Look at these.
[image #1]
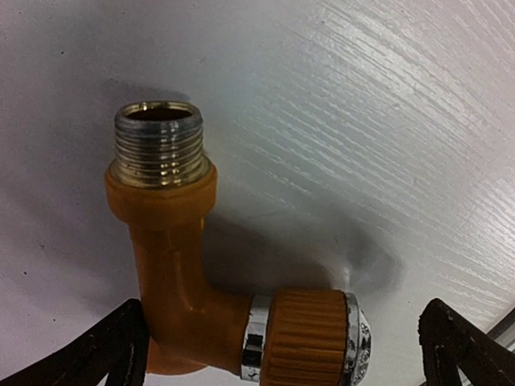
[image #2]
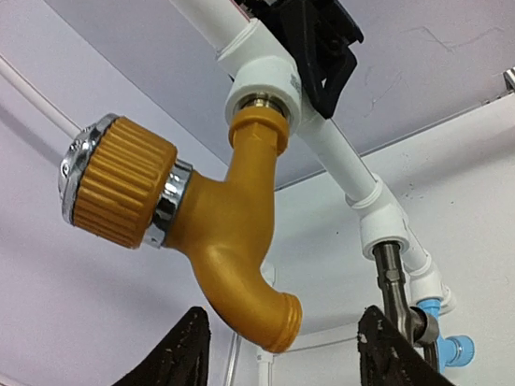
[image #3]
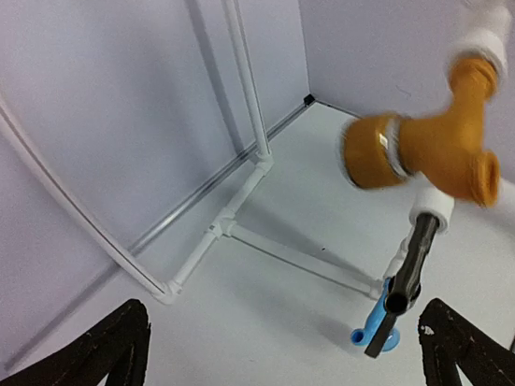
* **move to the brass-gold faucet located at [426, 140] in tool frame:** Right 2.2 inches, then up 1.6 inches, then forward 2.0 inches
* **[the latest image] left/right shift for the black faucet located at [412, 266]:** Right 3.8 inches
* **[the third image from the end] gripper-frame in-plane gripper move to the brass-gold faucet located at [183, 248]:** Left 1.1 inches, then up 1.3 inches
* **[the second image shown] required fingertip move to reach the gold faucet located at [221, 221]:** Left 0.8 inches, then up 1.2 inches, then forward 0.5 inches
